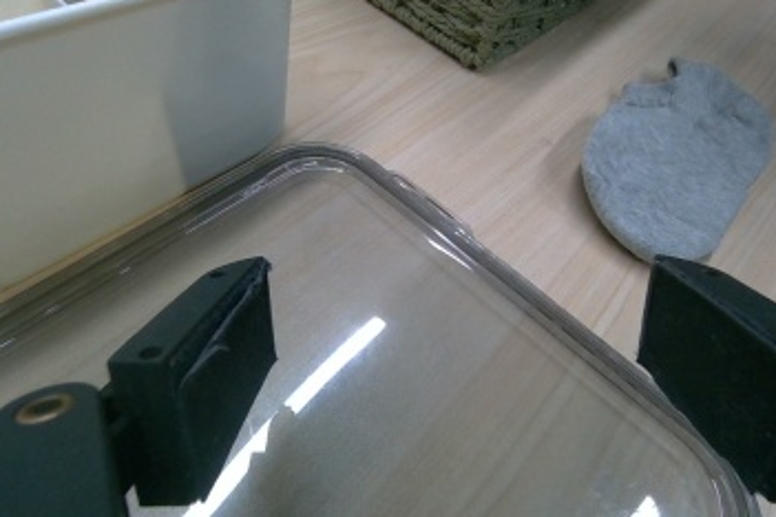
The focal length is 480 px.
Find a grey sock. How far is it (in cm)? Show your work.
Location: (679, 144)
Opposite edges: (609, 108), (737, 210)
Span in pixels = √((737 − 609)² + (210 − 108)²) = 164 px
Physical span ≈ 7.6 cm
Distance from the camera = focal length × physical span / span in pixels = 480 × 7.6 / 164 = 22.2 cm
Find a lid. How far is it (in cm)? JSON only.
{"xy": [447, 405], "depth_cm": 14.5}
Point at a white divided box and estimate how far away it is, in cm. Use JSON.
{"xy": [113, 91], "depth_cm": 11.8}
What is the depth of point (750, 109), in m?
0.262
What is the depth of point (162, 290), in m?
0.148
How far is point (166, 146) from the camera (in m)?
0.144
